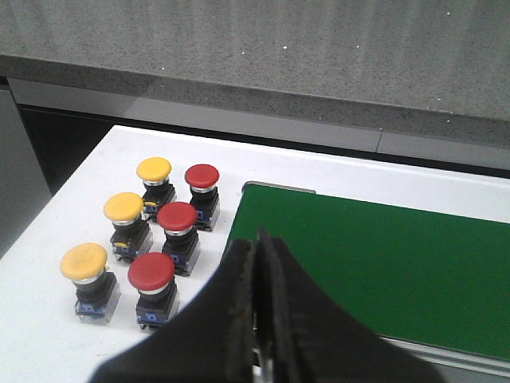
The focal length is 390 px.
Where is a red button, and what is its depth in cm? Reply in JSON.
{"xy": [153, 269], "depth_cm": 33.8}
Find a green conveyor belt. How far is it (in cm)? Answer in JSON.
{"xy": [422, 275], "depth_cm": 34.6}
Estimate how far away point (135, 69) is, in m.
0.57
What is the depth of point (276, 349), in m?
0.07
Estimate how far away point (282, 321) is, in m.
0.07
